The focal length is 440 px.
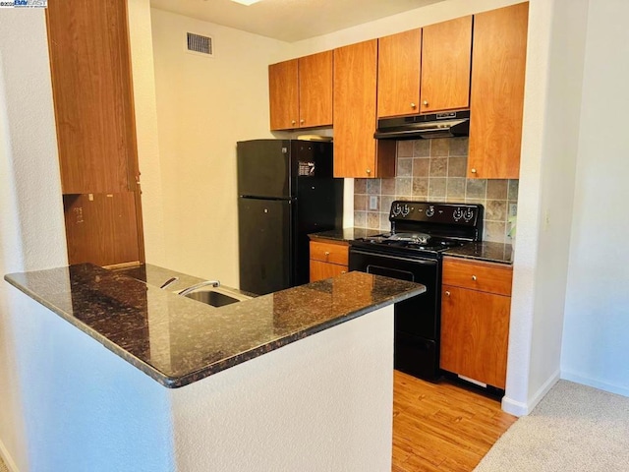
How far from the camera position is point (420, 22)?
3.23m

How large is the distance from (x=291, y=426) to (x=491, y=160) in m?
2.15

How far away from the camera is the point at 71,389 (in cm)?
133

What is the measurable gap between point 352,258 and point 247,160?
4.12 ft

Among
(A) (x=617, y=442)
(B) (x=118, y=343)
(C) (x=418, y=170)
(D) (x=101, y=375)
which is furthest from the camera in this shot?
(C) (x=418, y=170)

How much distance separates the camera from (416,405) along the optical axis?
265cm

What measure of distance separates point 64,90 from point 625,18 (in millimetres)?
2997

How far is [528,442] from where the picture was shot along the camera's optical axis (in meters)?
2.27

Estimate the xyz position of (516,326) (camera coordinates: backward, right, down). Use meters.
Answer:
(-2.51, 1.15, 0.52)

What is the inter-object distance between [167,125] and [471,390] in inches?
111

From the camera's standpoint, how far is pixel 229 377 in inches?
37.7

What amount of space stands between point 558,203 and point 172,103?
2743mm

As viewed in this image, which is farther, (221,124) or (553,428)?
(221,124)

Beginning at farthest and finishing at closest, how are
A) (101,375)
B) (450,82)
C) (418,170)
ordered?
(418,170), (450,82), (101,375)

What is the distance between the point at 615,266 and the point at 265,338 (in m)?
2.65

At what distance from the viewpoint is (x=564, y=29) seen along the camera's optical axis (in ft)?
7.84

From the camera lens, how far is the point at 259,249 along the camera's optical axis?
3691 mm

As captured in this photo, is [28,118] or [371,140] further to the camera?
[371,140]

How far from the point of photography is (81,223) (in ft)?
6.85

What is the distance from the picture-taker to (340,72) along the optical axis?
11.2 feet

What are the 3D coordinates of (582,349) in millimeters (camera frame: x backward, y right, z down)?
(-2914, 1772, 751)

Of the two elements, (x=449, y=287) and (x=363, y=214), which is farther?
(x=363, y=214)

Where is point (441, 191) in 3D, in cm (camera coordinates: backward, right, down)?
(-330, 95, -33)
